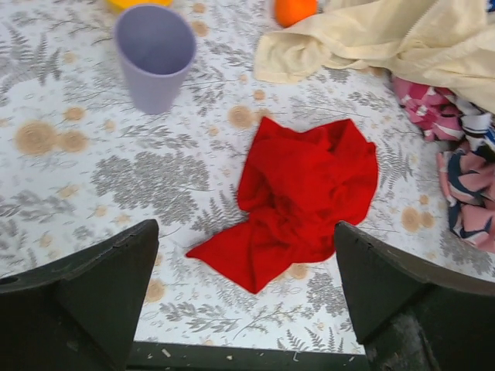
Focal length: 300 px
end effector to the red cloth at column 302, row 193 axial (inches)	6.5
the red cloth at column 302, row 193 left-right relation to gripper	right
